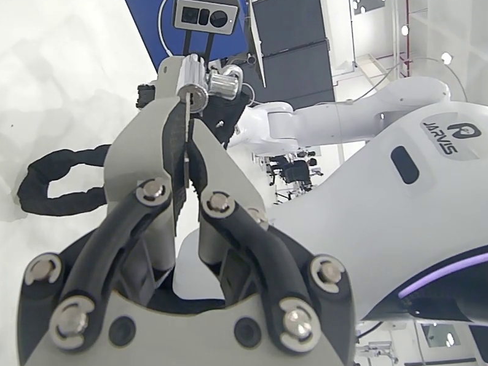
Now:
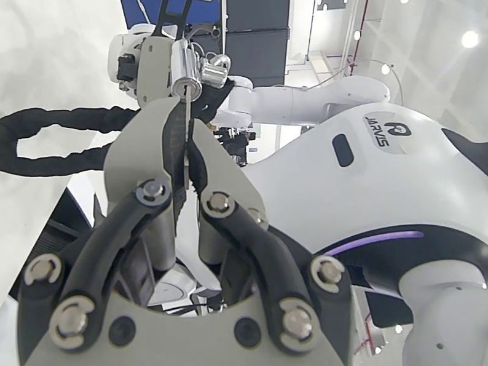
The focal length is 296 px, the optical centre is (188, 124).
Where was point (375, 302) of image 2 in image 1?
[481, 337]
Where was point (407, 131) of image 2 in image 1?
[475, 132]
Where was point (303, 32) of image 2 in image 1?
[345, 40]
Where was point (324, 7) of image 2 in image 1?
[362, 10]
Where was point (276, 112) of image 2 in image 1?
[323, 132]
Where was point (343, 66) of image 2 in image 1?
[397, 64]
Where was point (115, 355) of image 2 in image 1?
on the gripper
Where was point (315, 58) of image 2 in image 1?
[364, 62]
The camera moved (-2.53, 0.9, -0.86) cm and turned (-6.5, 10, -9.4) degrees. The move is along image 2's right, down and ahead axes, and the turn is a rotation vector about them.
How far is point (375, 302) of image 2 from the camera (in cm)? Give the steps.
In image 1: (481, 337)
Lens distortion: too large to triangulate
Depth ≈ 48.7 cm
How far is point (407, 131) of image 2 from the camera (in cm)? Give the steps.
In image 1: (475, 132)
Lens distortion: too large to triangulate
Depth ≈ 40.2 cm
